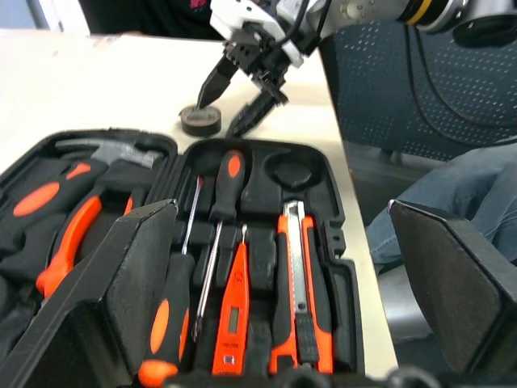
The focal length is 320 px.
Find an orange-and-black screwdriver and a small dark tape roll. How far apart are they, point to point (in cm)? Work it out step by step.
Orange-and-black screwdriver: at (230, 345), depth ≈ 18.8 cm
Small dark tape roll: at (199, 123), depth ≈ 37.4 cm
Difference in the image plane ≈ 17.9 cm
Depth difference = 37.4 - 18.8 = 18.6 cm
Total distance = √(difference in the image plane² + depth difference²) = √(17.9² + 18.6²) = 25.8 cm
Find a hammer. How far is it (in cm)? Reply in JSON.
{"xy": [58, 196], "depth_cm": 26.0}
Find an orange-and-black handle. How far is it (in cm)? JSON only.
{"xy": [318, 302], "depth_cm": 21.0}
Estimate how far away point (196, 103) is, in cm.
40.7
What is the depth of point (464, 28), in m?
0.309
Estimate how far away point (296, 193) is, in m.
0.290
